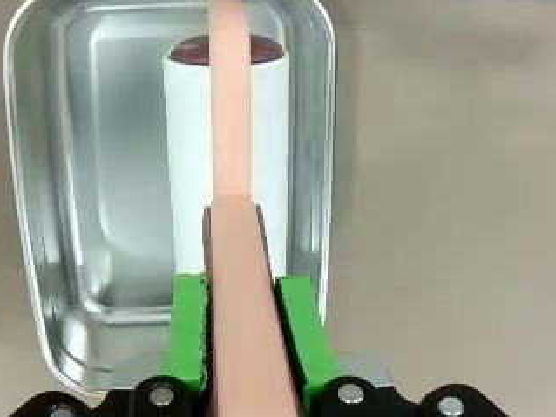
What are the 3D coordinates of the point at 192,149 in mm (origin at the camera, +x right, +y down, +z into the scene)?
(-29, -20, 213)

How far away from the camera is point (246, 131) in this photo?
18.9 centimetres

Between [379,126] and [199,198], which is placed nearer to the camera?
[199,198]

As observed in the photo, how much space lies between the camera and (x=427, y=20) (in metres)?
0.295

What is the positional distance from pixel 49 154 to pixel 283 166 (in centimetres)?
11.5

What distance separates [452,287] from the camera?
0.353 metres

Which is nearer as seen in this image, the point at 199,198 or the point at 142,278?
the point at 199,198

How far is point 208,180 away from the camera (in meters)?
0.213

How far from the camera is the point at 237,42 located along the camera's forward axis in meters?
0.184

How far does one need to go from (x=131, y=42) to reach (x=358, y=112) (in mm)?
114

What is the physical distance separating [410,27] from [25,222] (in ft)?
0.654

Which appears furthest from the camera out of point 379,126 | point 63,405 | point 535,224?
point 535,224

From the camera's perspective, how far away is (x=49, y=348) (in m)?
0.261

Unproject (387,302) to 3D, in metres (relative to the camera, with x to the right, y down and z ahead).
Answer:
(0.062, 0.053, 0.349)

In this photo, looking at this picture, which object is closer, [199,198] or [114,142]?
[199,198]

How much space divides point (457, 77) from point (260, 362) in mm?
226

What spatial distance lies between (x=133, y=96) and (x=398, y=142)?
0.133 meters

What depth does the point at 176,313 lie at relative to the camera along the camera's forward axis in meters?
0.143

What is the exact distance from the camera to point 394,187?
0.324m

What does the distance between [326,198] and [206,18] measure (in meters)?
0.100

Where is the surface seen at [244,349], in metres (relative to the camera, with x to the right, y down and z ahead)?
(-0.007, 0.030, 0.130)

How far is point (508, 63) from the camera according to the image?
1.016 ft

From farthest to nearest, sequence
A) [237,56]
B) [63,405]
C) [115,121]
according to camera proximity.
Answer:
1. [115,121]
2. [237,56]
3. [63,405]
